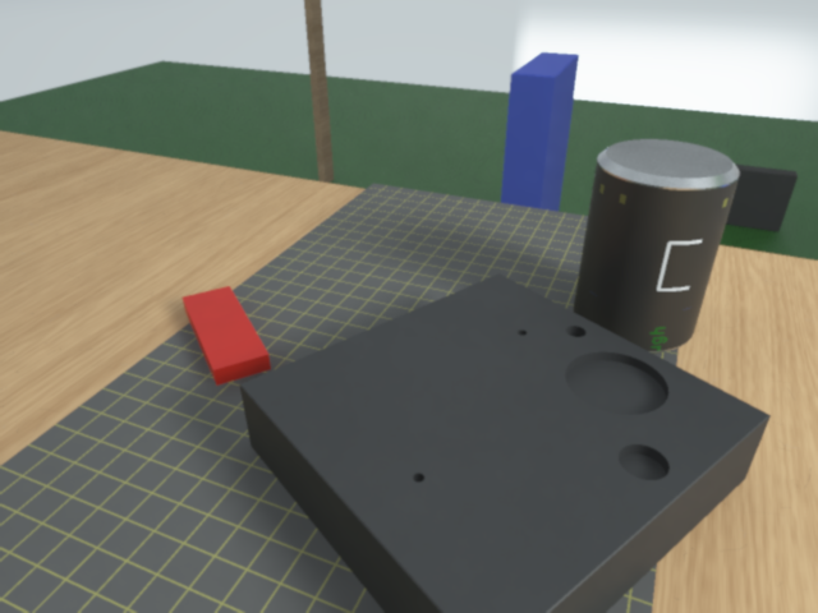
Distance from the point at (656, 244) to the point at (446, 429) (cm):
16.0
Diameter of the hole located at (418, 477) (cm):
0.5
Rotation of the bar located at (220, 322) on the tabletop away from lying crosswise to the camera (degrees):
62
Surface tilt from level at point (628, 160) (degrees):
0
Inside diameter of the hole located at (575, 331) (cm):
1.1
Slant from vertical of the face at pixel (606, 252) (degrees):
0
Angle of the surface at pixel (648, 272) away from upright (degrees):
0
